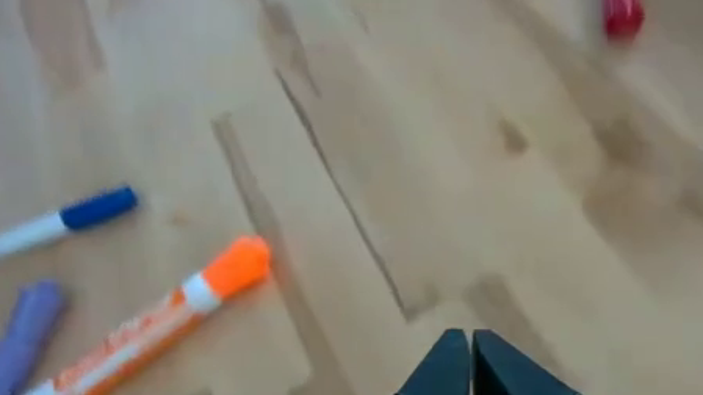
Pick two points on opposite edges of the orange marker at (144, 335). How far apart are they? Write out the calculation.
Actual span ≈ 1.9 cm
Edges: (132, 318), (159, 355)
Span in the image = √((159 - 132)² + (355 - 318)²) = 46 px
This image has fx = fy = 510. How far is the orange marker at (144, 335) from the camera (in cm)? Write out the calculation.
Depth = focal length · actual span / span in the image = 510 · 1.9 / 46 = 21.1 cm
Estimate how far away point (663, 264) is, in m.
0.205
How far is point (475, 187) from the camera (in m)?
0.232
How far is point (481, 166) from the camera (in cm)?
23.5
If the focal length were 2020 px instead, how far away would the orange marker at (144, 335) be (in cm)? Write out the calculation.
Depth = focal length · actual span / span in the image = 2020 · 1.9 / 46 = 83.4 cm
